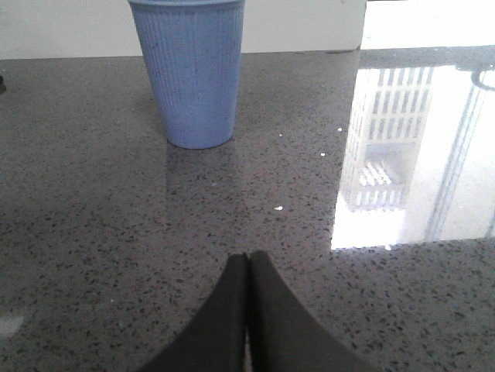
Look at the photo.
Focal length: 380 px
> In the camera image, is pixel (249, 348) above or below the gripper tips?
below
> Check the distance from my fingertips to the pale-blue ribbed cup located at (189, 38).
179 mm
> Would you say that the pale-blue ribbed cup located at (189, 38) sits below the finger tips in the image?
no
